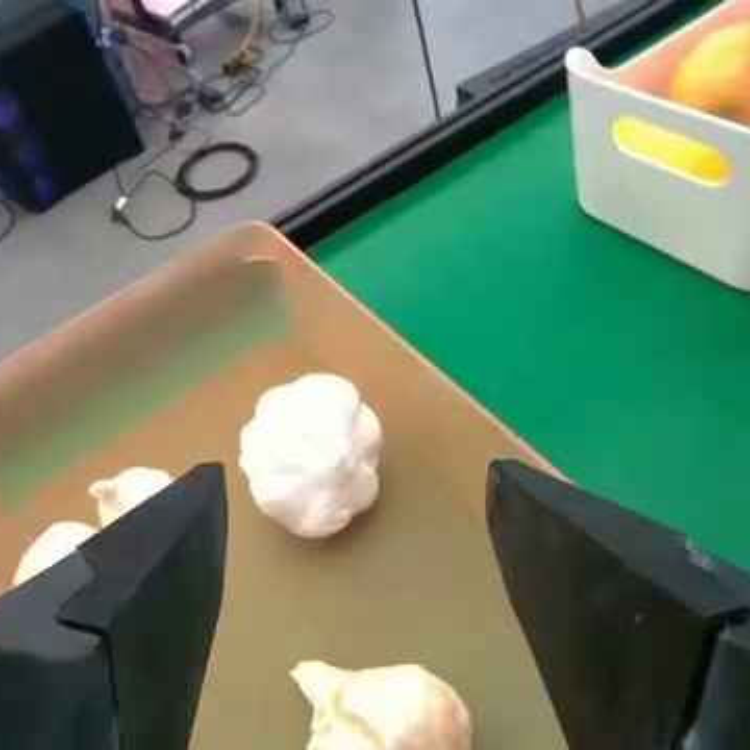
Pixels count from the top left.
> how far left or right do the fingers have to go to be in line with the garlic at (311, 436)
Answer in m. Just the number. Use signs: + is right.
-0.003
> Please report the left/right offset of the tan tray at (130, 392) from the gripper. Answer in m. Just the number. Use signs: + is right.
-0.091
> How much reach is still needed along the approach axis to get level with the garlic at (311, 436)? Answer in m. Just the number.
0.133
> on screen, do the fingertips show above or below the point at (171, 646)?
above
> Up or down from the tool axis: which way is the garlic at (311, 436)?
down
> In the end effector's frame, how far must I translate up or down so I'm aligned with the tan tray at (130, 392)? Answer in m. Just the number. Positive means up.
-0.065
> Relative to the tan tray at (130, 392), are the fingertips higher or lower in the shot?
lower
